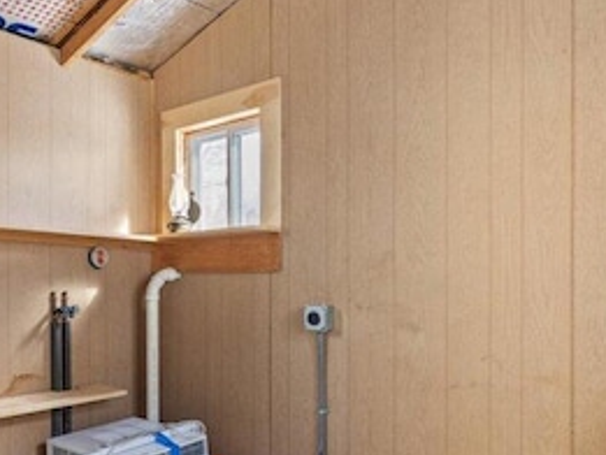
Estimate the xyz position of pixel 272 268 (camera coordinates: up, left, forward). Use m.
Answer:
(-0.21, 0.16, 2.85)

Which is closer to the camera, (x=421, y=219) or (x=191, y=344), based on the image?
(x=421, y=219)

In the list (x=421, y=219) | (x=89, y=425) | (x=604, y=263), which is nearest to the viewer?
(x=604, y=263)

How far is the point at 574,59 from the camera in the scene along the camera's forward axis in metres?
2.17

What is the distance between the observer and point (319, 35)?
2.79m

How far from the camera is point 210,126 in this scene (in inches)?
128

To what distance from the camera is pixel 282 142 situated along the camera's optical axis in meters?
2.88

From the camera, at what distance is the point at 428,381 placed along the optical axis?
2369mm

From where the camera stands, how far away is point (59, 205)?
115 inches

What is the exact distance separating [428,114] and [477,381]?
3.49 feet

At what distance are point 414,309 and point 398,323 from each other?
0.09 metres

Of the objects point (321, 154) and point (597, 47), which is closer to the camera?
point (597, 47)

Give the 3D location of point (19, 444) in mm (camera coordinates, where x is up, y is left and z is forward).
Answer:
(-1052, 1373, 2668)

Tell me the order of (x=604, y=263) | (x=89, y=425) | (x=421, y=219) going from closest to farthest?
(x=604, y=263) < (x=421, y=219) < (x=89, y=425)

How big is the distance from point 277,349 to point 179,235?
85 centimetres

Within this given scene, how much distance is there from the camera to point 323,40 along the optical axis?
2.78m

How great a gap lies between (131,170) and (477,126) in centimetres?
189

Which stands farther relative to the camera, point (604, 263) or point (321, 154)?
point (321, 154)

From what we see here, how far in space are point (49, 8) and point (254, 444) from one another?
7.48 feet

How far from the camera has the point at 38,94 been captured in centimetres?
288

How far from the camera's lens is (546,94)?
2.21 m

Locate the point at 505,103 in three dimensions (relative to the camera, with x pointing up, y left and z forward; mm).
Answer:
(439, -725, 2289)

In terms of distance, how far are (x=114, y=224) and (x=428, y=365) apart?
6.02 ft
